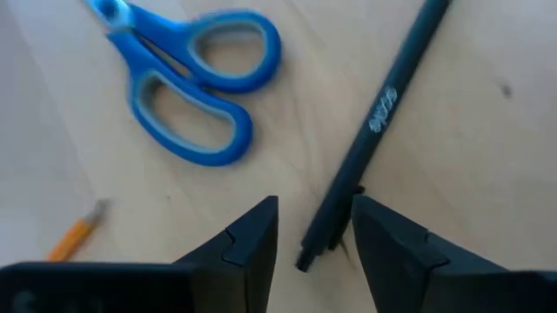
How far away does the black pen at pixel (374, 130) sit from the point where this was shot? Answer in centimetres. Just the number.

11.5

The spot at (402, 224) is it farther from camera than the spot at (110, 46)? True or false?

false

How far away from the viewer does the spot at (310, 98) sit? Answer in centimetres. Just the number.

12.7

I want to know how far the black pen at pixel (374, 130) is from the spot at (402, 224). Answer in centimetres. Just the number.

4.8

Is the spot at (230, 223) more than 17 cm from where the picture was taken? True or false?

false

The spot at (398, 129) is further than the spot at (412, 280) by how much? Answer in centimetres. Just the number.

5.4

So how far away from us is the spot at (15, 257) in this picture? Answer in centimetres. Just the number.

15.3

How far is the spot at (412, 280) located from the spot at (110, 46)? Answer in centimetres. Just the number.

18.1

